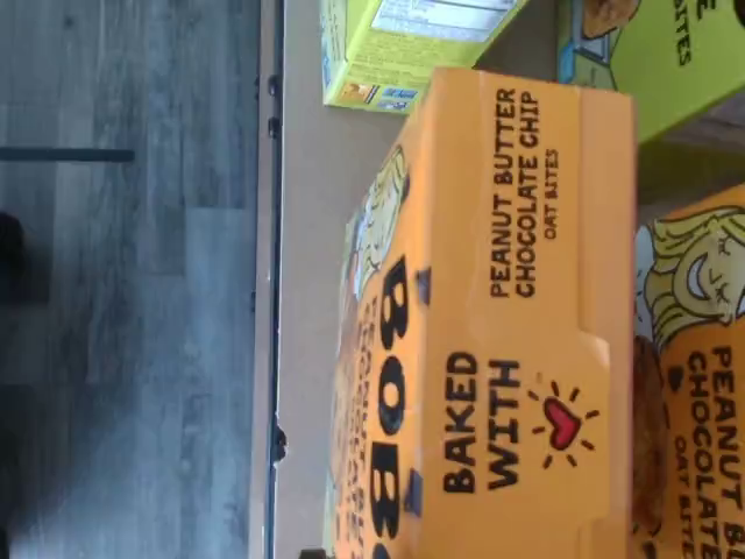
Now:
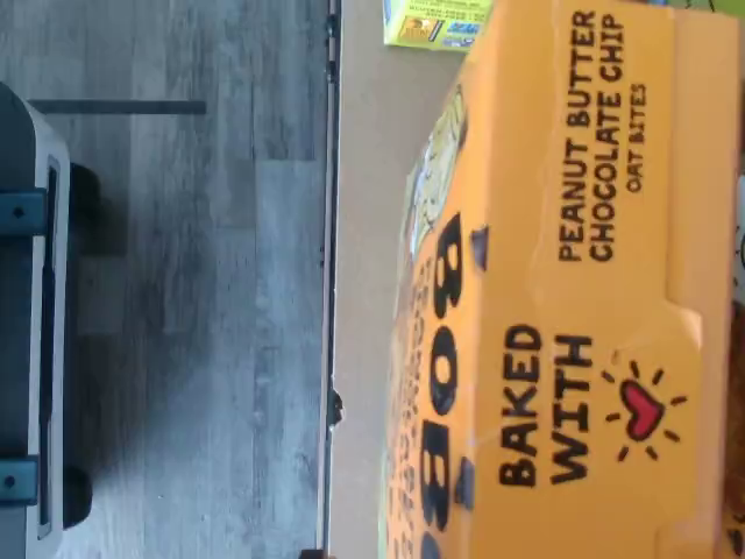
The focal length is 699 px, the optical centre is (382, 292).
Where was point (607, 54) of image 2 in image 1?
[525, 124]
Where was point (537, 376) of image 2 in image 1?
[474, 396]
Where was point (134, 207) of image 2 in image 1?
[58, 255]
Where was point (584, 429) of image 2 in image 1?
[515, 441]
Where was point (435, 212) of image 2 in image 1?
[380, 256]
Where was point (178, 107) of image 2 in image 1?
[106, 156]
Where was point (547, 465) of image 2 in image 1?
[484, 473]
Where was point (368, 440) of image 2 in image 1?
[312, 475]
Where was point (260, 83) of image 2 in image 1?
[190, 132]
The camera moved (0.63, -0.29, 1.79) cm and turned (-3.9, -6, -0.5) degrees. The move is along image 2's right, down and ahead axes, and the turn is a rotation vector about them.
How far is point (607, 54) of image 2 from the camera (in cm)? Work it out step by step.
Same point in image 1: (525, 124)
Lens distortion: small
Corrected for the turn = (525, 124) rotated by (3.9, 6, 0.5) degrees = (609, 69)
Parallax in y = 69 - 54 = 15 px
Pixels from centre = 69 - 292 = -223 px
Depth = (focal length * move down - pixels from centre * move ahead) / parallax = (699 * (-0.29) - (-223) * 1.79) / 15 = (-202.71 - (-399.17)) / 15 = 196.46 / 15 = 13.1 cm
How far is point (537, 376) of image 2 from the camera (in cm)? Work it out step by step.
Same point in image 1: (474, 396)
Lens distortion: small
Corrected for the turn = (474, 396) rotated by (3.9, 6, 0.5) degrees = (548, 350)
Parallax in y = 350 - 376 = -26 px
Pixels from centre = 350 - 292 = 58 px
Depth = (focal length * move down - pixels from centre * move ahead) / parallax = (699 * (-0.29) - 58 * 1.79) / (-26) = (-202.71 - 103.82) / (-26) = -306.53 / (-26) = 11.8 cm
